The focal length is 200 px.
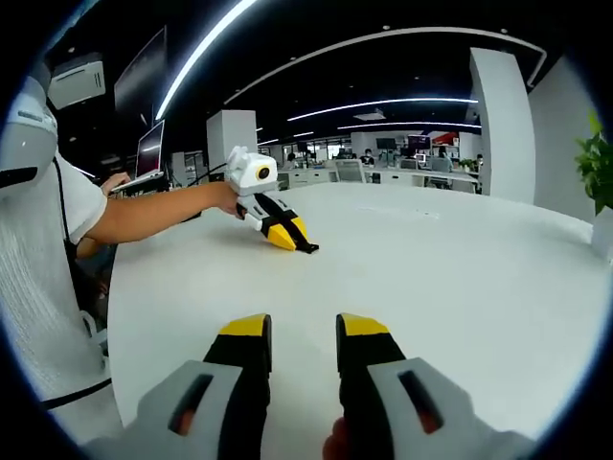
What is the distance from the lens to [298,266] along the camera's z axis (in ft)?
0.851

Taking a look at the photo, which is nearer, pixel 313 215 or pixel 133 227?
pixel 133 227

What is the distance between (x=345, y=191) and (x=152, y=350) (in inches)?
32.07

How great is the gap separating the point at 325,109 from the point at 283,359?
545.3cm

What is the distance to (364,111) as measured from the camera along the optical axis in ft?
15.155

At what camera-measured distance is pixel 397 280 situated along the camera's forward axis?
0.207 meters

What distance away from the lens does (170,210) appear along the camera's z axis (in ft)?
1.017

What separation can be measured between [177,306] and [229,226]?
11.72 inches

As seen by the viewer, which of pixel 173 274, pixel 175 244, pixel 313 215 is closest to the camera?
pixel 173 274

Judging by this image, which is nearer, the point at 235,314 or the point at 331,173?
the point at 235,314

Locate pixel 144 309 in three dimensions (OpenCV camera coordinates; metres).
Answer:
(-0.190, 0.094, 0.170)

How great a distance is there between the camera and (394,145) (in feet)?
15.058

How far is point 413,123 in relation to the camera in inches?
177.59

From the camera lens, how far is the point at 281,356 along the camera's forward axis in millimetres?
129

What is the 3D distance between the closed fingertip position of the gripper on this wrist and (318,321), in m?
0.043

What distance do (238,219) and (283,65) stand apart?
341.7 centimetres

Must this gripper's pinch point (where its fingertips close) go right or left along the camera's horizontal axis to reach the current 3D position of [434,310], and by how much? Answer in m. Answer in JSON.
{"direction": "right", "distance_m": 0.108}

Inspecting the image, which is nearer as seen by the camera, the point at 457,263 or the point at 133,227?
the point at 457,263

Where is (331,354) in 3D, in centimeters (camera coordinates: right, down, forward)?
(1.9, 9.1, 12.8)

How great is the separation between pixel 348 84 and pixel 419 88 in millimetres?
1498

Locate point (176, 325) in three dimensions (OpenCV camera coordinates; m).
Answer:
(-0.126, 0.093, 0.154)

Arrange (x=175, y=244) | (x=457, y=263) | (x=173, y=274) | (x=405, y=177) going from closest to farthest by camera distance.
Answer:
1. (x=457, y=263)
2. (x=173, y=274)
3. (x=175, y=244)
4. (x=405, y=177)

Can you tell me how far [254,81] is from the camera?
306.0 centimetres

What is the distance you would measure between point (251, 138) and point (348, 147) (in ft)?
8.352

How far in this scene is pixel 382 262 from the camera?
0.250 m

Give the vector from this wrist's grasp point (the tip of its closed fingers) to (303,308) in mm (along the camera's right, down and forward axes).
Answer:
(-13, 18, 54)

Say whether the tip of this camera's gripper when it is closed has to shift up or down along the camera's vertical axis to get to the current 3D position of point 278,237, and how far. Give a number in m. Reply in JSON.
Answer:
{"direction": "up", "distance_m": 0.044}
